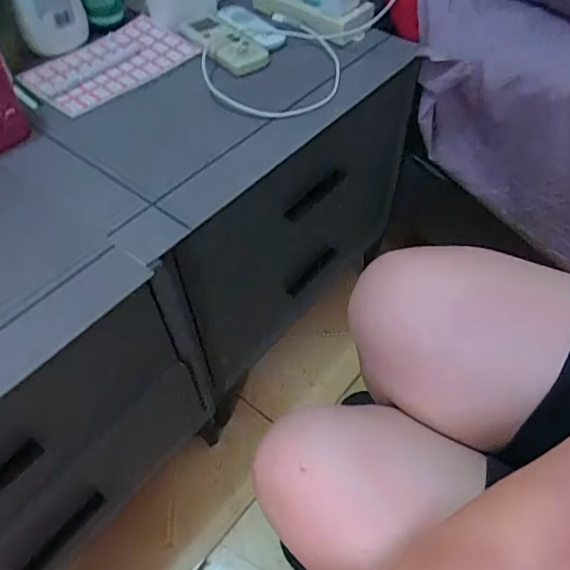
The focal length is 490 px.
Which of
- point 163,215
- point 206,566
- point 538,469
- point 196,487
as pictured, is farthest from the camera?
point 196,487

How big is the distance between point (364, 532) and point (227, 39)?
1.982ft

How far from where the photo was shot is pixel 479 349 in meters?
0.343

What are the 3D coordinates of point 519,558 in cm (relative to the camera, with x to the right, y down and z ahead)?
(13.1, 15.2, 25.6)

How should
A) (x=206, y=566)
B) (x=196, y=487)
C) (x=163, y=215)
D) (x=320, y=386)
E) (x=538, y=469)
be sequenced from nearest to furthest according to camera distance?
(x=538, y=469) → (x=163, y=215) → (x=206, y=566) → (x=196, y=487) → (x=320, y=386)

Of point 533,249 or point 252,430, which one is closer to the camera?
point 533,249

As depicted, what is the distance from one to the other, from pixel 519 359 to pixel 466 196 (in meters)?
0.476

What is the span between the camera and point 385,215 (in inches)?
31.17

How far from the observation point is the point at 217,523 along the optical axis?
75.9 cm

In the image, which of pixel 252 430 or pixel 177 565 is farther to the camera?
pixel 252 430

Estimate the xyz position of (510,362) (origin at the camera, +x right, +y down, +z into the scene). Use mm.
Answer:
(161, 56, 339)

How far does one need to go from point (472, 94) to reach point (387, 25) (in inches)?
6.21

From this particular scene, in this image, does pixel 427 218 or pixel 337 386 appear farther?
pixel 337 386

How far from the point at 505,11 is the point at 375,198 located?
0.302m

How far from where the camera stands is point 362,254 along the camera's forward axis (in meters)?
0.851

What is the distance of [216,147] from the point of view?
61.8 centimetres

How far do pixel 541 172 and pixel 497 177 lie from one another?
5.9 centimetres

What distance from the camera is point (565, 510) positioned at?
0.257 metres

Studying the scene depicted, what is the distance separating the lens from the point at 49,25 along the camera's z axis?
0.632 meters

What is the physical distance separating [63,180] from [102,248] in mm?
113

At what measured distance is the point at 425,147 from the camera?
76.0cm

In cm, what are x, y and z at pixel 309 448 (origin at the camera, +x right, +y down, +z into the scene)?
(1.9, 12.2, 35.7)

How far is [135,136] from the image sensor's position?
59.8cm
